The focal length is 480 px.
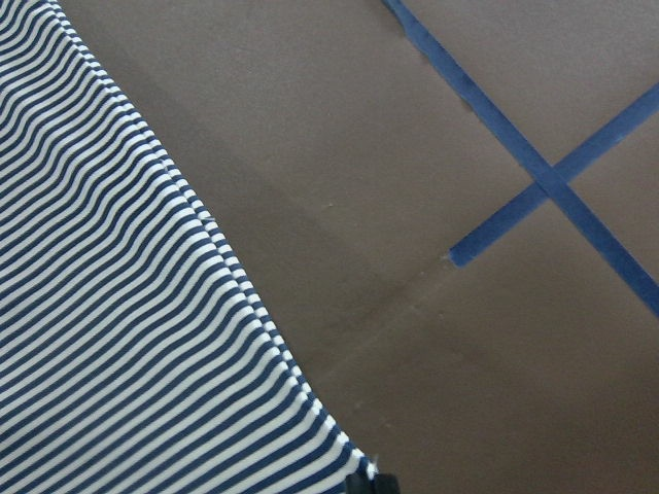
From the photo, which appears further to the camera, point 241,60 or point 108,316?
point 241,60

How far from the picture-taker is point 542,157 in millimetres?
224

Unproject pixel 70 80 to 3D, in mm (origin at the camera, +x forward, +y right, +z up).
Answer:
(222, -122, 77)

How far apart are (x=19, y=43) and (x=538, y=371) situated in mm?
292

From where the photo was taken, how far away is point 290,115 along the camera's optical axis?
0.235m

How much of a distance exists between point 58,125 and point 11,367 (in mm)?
109

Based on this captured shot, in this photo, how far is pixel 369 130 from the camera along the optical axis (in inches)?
9.11

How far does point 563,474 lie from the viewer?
202 mm

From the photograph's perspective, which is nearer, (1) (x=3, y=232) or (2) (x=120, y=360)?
(2) (x=120, y=360)

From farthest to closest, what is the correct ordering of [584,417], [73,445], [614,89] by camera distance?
1. [614,89]
2. [584,417]
3. [73,445]

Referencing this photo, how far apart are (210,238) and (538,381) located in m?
0.153

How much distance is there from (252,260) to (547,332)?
13.7 cm

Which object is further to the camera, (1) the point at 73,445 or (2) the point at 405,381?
(2) the point at 405,381

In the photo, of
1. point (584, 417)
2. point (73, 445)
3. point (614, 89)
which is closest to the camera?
point (73, 445)

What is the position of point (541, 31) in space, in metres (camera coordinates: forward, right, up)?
(0.235, 0.104, 0.106)

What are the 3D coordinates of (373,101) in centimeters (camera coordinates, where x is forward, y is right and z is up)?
(23.4, 2.1, 7.1)

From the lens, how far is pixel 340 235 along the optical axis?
0.734 ft

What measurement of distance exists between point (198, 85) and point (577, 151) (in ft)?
0.614

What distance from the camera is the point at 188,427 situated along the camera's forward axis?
17.3 centimetres

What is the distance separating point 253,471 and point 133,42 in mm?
214

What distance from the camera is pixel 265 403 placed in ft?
0.551

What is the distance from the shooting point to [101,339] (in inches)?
7.51

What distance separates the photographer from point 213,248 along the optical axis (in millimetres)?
183
